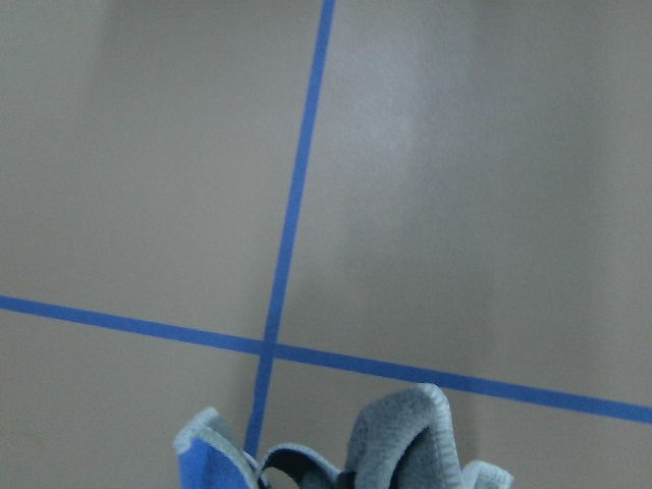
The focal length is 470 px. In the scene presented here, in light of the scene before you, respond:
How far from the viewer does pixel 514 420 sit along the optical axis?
30.3 cm

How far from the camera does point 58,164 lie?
38.5 cm

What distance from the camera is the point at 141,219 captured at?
1.198 ft

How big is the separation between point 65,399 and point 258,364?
147 mm

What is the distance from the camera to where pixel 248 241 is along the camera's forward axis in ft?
1.149

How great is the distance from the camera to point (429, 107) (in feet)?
1.155

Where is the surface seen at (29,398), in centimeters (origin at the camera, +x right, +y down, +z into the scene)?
(-22.2, 11.6, 34.9)

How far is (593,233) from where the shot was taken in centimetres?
31.9

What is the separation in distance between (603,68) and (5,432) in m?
0.513

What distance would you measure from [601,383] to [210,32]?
15.37 inches

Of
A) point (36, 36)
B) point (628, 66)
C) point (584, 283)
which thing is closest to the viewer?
point (584, 283)

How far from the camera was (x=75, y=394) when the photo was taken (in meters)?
0.345

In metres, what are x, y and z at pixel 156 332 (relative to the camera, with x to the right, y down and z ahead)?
(-0.125, 0.066, 0.346)

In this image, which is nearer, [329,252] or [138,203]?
[329,252]

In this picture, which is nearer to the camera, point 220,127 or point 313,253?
point 313,253

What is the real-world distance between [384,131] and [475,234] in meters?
0.101

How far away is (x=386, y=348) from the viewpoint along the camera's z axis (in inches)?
12.68

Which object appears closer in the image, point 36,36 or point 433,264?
point 433,264

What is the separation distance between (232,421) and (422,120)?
255 mm

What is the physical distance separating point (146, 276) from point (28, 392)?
12.2 centimetres

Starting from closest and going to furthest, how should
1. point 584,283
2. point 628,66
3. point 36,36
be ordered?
point 584,283 < point 628,66 < point 36,36

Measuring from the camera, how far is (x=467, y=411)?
30.8cm

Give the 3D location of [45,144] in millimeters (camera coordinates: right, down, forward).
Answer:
(-234, -82, 390)
